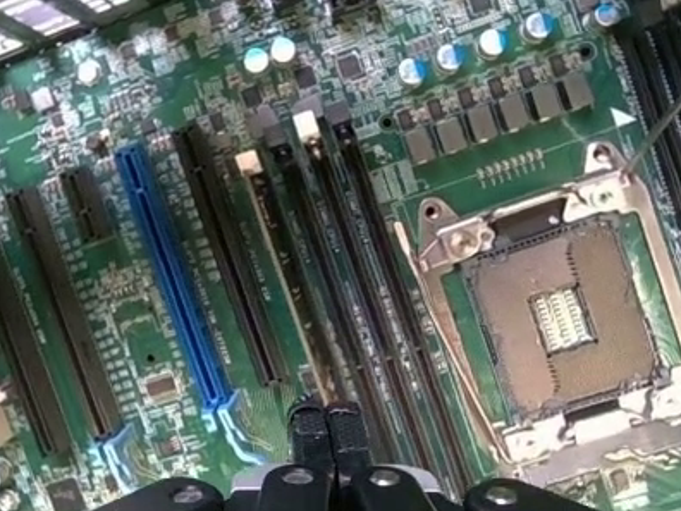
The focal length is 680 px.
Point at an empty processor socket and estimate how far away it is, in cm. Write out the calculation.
Location: (564, 317)
Edge pixels: (535, 238), (591, 405)
Span in the image = √((591 - 535)² + (405 - 238)²) = 176 px
Real span ≈ 5.7 cm
Distance = focal length · real span / span in the image = 680 · 5.7 / 176 = 22.0 cm
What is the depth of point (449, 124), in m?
0.213
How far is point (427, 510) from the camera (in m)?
0.102
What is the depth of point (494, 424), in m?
0.222
